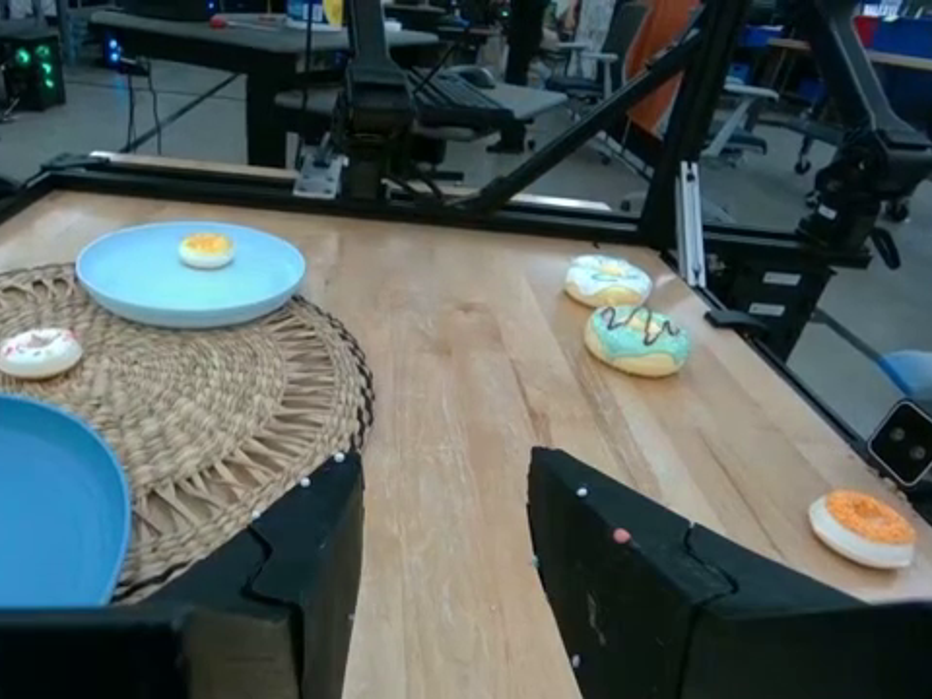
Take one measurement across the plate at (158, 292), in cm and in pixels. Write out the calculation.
Real size ≈ 17.8 cm
Edge pixels: (78, 274), (303, 274)
Apparent size = 303 - 78 = 225 px
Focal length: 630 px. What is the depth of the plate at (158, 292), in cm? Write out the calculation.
Depth = focal length · real size / apparent size = 630 · 17.8 / 225 = 49.8 cm
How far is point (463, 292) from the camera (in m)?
0.59
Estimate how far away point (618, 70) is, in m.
4.70
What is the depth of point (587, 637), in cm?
8.2
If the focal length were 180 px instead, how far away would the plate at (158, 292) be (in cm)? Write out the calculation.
Depth = focal length · real size / apparent size = 180 · 17.8 / 225 = 14.2 cm
